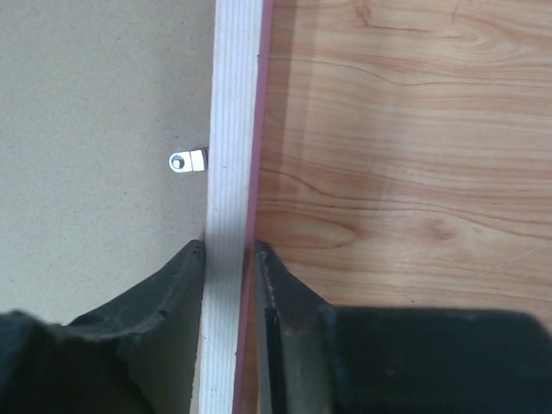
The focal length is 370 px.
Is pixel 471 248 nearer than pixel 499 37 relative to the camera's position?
No

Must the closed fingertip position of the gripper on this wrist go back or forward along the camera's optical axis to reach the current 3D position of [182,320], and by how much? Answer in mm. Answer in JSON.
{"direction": "back", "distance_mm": 49}

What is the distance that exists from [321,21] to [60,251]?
15.4 centimetres

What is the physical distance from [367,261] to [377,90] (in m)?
0.065

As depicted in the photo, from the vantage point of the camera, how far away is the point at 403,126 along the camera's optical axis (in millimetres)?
136

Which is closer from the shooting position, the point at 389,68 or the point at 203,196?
the point at 389,68

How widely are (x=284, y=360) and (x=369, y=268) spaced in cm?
11.1

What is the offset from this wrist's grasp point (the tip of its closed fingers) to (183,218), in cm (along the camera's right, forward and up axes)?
(-2.0, 0.9, 1.2)

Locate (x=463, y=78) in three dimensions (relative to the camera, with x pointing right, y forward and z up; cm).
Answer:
(6.3, 13.0, 4.3)

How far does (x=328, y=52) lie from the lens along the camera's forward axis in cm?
13.3

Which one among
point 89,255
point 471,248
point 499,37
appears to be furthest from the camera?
point 89,255

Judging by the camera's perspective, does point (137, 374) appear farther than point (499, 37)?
No

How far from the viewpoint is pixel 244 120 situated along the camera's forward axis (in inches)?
5.11

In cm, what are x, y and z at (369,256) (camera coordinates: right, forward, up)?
(3.7, 15.1, -2.0)

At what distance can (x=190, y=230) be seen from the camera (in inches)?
6.24

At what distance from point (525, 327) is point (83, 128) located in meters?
0.163

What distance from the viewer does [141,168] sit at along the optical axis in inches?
6.04

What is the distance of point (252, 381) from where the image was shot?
6.80 inches

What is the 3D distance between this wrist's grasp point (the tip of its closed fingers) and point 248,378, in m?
0.067

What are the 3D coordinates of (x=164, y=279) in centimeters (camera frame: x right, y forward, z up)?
(-3.1, 9.9, -2.0)

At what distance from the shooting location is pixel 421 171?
140 millimetres

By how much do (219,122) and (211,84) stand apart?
2.1cm

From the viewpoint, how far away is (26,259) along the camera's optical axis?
174 mm

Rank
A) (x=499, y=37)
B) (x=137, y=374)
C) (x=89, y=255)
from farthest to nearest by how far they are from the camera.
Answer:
(x=89, y=255) → (x=499, y=37) → (x=137, y=374)

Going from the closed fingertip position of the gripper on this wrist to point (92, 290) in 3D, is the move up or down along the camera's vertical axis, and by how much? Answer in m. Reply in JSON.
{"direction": "down", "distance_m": 0.024}

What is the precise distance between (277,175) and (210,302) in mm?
58

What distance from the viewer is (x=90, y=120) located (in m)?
0.151
